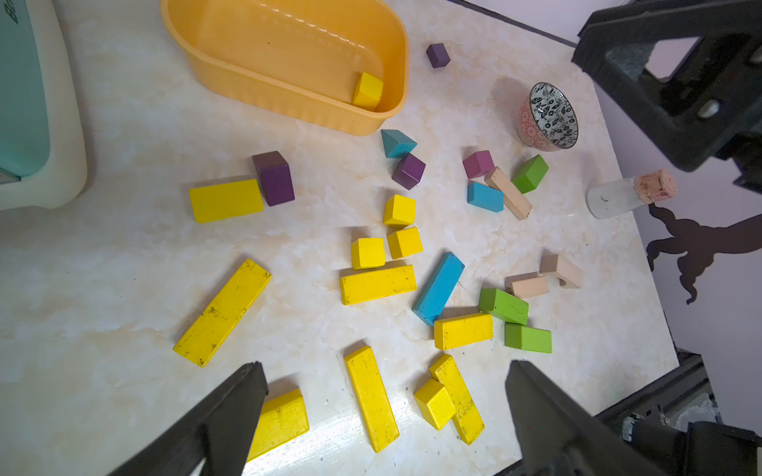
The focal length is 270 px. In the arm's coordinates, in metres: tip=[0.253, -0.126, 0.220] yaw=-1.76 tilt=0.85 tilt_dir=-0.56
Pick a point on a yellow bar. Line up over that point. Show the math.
Yellow bar: at (469, 425)
Spot straight below the gripper: (309, 338)
Offset right in the picture ≈ 0.191 m
Offset up in the picture ≈ -0.096 m
Picture right, in the arm's axes = (cos(yaw), sin(yaw)) = (cos(-1.76), sin(-1.76)) = (-0.188, -0.982)
Picture up, in the arm's axes = (-sin(yaw), cos(yaw)) = (0.982, -0.188)
Move = offset right · picture right + offset up · picture up = 0.191 · (-0.188, -0.982) + (-0.096) · (0.982, -0.188) = (-0.130, -0.170) m
Goal = tip + move = (0.253, -0.126) + (-0.130, -0.170) = (0.123, -0.296) m
Length of the move = √((-0.130)² + (-0.170)²) = 0.214 m
Already lined up (within 0.02 m)? 0.214 ≥ 0.02, so no
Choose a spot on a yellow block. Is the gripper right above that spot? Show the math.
Yellow block: at (202, 341)
Spot straight below the gripper: (309, 338)
Offset right in the picture ≈ -0.094 m
Offset up in the picture ≈ 0.000 m
Picture right, in the arm's axes = (cos(yaw), sin(yaw)) = (cos(-1.76), sin(-1.76)) = (-0.188, -0.982)
Picture up, in the arm's axes = (-sin(yaw), cos(yaw)) = (0.982, -0.188)
Move = offset right · picture right + offset up · picture up = -0.094 · (-0.188, -0.982) + 0.000 · (0.982, -0.188) = (0.018, 0.092) m
Goal = tip + move = (0.253, -0.126) + (0.018, 0.092) = (0.271, -0.034) m
Length of the move = √(0.018² + 0.092²) = 0.094 m
Lined up (within 0.02 m)? 0.094 ≥ 0.02, so no
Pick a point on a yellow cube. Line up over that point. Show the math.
Yellow cube: at (432, 397)
Spot straight below the gripper: (309, 338)
Offset right in the picture ≈ 0.132 m
Offset up in the picture ≈ -0.059 m
Picture right, in the arm's axes = (cos(yaw), sin(yaw)) = (cos(-1.76), sin(-1.76)) = (-0.188, -0.982)
Picture up, in the arm's axes = (-sin(yaw), cos(yaw)) = (0.982, -0.188)
Move = offset right · picture right + offset up · picture up = 0.132 · (-0.188, -0.982) + (-0.059) · (0.982, -0.188) = (-0.083, -0.119) m
Goal = tip + move = (0.253, -0.126) + (-0.083, -0.119) = (0.170, -0.245) m
Length of the move = √((-0.083)² + (-0.119)²) = 0.145 m
Already lined up (within 0.02 m)? 0.145 ≥ 0.02, so no
